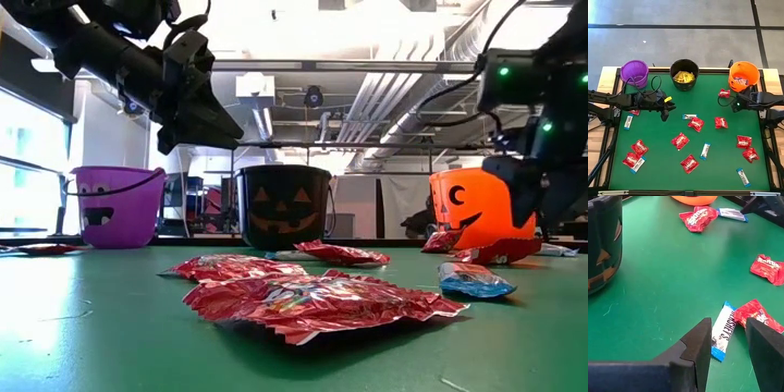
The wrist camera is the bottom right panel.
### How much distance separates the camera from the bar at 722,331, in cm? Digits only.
25.1

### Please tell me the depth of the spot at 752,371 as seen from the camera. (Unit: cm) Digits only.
23.0

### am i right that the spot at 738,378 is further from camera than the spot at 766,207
no

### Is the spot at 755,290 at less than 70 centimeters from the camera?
yes

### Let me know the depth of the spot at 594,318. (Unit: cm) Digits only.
24.4

